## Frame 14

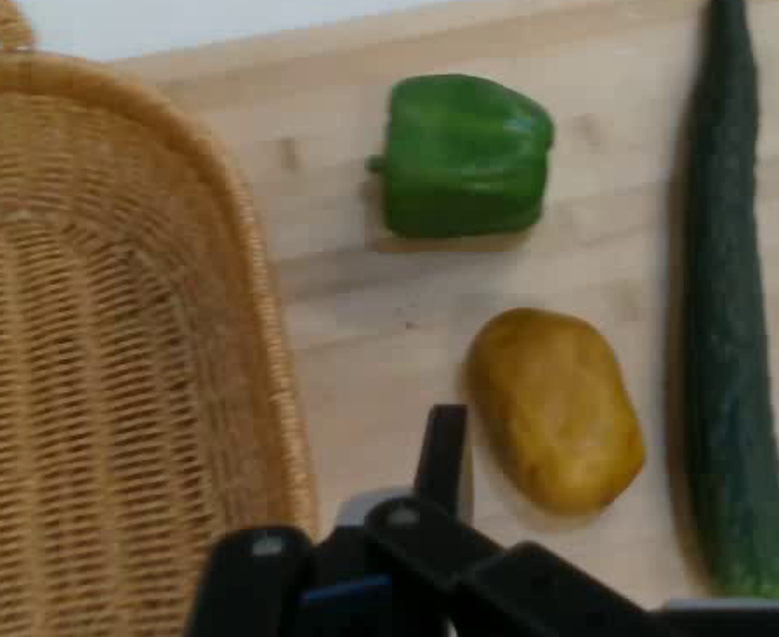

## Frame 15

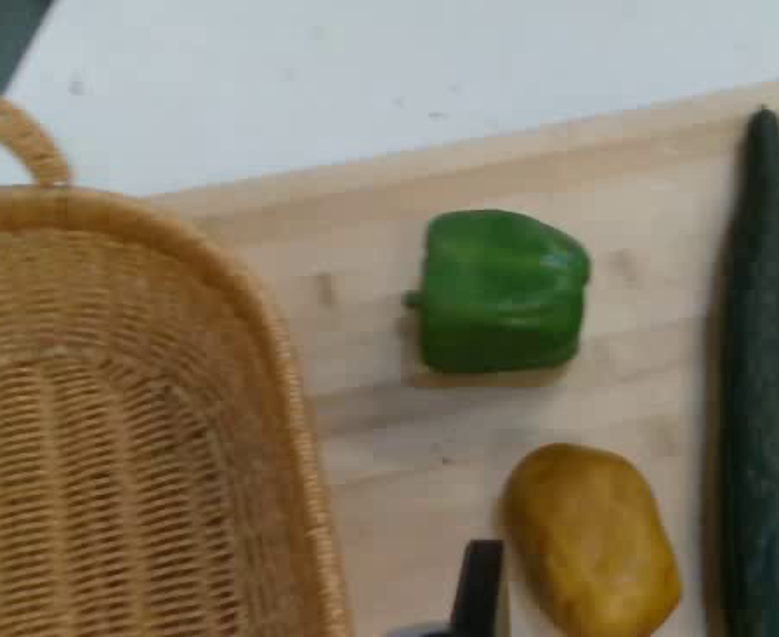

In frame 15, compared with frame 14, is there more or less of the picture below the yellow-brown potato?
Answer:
less
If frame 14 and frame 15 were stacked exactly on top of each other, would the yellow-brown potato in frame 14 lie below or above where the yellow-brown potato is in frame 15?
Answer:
above
